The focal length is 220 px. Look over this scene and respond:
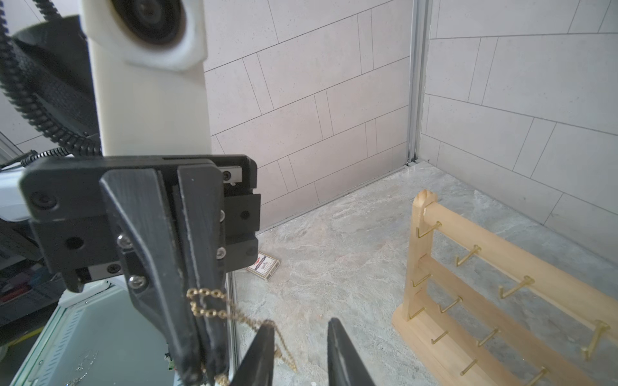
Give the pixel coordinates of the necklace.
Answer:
[214,314]

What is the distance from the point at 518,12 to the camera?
1.357 feet

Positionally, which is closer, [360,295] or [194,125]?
[194,125]

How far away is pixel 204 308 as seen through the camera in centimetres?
6.7

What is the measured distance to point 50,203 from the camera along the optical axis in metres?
0.092

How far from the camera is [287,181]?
745mm

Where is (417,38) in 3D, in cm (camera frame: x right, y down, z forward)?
(32.9, -42.9, 60.0)

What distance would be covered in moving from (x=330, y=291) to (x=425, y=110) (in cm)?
61.1

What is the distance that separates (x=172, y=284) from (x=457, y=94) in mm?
751

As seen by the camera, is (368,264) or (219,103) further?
(219,103)

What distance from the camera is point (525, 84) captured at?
441 millimetres

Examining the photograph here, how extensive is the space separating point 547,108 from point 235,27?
2.216 feet

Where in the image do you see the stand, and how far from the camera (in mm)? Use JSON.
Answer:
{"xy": [468, 234], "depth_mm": 215}

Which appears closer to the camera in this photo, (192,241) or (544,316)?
(192,241)

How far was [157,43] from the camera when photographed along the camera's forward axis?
0.314 ft

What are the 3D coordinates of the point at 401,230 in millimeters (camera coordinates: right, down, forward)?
(273, 65, 576)

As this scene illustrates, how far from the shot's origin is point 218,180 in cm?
10.7

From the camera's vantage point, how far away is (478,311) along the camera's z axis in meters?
0.247

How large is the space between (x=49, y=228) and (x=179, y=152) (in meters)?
0.065
